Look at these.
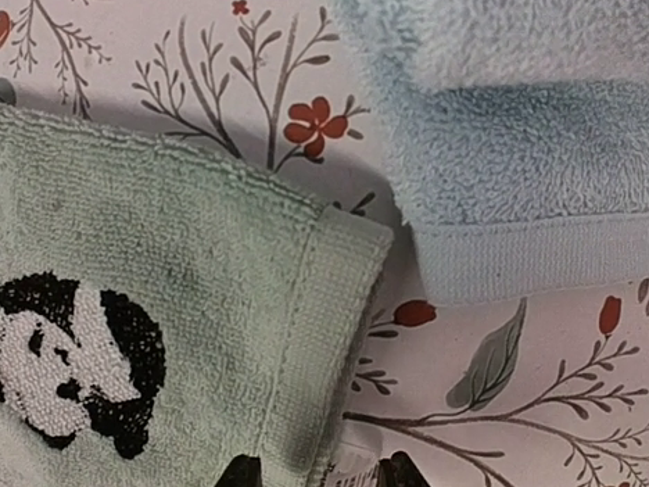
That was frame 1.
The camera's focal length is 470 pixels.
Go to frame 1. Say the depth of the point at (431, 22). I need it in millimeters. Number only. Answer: 54
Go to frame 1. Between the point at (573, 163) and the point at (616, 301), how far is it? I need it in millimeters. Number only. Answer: 42
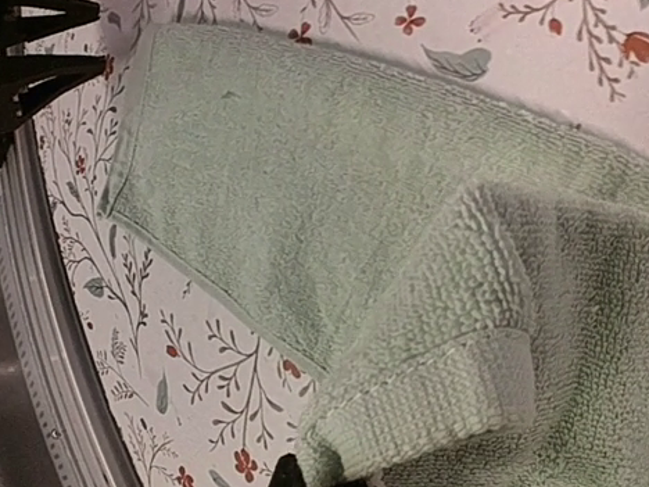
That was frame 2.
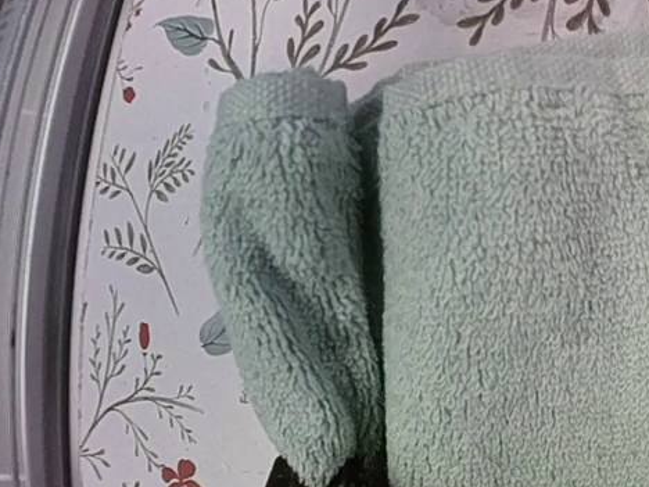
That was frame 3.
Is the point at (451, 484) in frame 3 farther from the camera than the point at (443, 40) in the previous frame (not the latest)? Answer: No
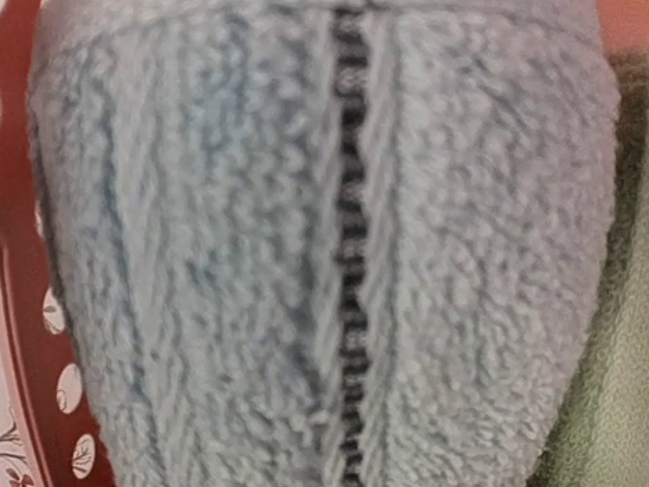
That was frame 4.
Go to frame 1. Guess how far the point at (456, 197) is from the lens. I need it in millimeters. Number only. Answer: 85
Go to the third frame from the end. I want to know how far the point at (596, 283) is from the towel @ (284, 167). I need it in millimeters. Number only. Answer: 138
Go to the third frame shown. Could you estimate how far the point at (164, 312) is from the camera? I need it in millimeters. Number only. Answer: 137
